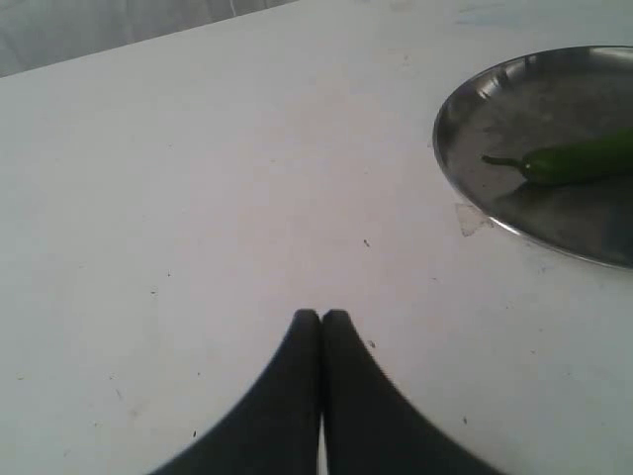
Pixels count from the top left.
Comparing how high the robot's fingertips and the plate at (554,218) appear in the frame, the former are lower.
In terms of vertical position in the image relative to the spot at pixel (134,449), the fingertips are further up.
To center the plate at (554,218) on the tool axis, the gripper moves 14 centimetres to the right and 3 centimetres down.
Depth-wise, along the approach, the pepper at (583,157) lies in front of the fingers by 20 centimetres.
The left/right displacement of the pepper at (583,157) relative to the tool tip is 16 centimetres to the right.
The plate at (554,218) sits 23 centimetres from the gripper's fingertips.
